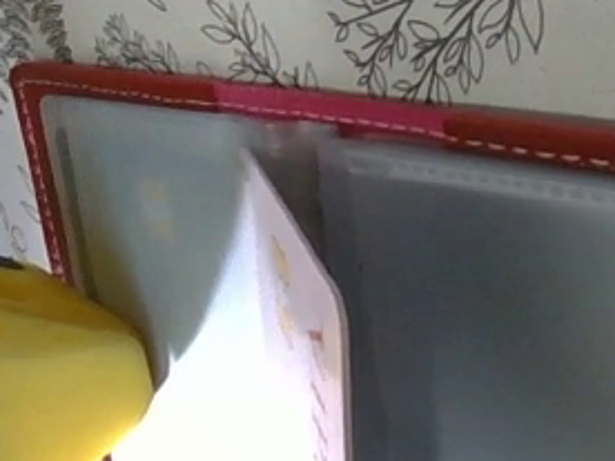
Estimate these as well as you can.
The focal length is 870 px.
camera-nearest of the surface at (5,25) and the surface at (589,63): The surface at (589,63).
the surface at (384,125) distance from lens: 4.3 in.
the surface at (402,388) distance from viewpoint: 4.8 in.
farther from viewpoint the surface at (460,45) vs the surface at (163,355): The surface at (163,355).
the surface at (38,139) observed depth: 6.7 in.
